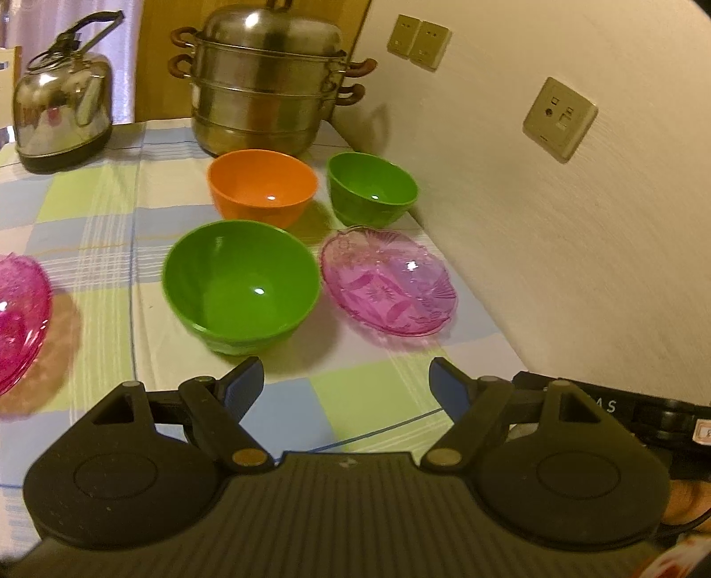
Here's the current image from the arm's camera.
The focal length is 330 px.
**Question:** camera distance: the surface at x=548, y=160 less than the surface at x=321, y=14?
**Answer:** yes

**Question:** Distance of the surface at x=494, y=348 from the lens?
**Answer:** 42.1cm

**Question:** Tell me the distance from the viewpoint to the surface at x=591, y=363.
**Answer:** 32.5cm

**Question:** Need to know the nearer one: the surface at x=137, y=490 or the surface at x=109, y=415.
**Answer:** the surface at x=137, y=490

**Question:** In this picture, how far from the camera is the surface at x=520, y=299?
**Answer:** 41.8cm

